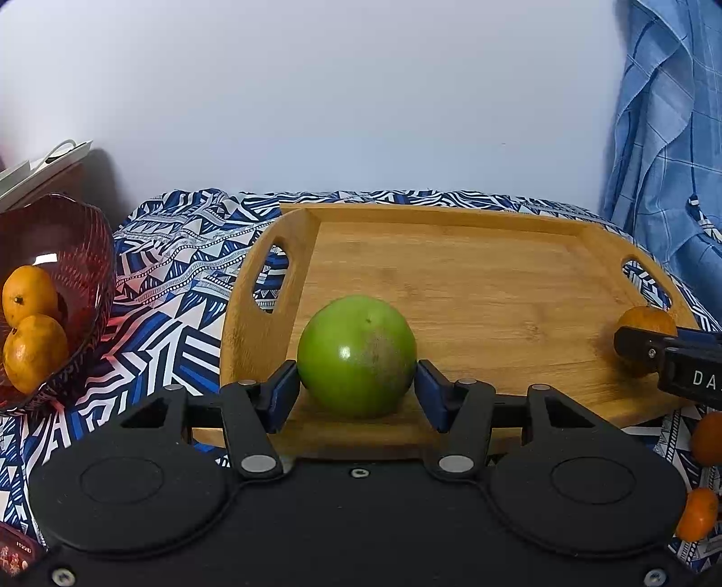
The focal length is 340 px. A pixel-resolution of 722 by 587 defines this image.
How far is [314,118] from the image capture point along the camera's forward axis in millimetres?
449

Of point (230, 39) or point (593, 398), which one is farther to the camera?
point (230, 39)

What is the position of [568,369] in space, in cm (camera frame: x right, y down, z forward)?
(13.6, 5.5, 18.4)

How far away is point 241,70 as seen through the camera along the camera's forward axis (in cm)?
39.1

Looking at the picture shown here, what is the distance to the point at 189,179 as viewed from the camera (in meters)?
0.480

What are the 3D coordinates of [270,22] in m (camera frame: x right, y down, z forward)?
(-0.126, -0.368, 0.352)

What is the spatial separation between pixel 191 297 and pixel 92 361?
104mm

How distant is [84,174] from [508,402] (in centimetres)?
68.6

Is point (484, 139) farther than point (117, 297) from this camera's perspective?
Yes

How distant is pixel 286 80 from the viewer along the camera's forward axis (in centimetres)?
40.9

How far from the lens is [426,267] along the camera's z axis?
27.5cm

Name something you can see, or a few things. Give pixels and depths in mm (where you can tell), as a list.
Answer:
- green round fruit [356, 352]: 128 mm
- wooden tray [451, 271]: 270 mm
- red glass bowl [67, 253]

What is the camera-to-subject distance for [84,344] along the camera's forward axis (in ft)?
0.569

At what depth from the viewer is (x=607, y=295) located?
24.7 centimetres

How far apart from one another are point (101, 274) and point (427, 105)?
1.529 ft

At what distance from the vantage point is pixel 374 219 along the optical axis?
33.6cm

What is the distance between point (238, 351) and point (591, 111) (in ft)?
2.154

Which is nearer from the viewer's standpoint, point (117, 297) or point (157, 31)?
point (117, 297)
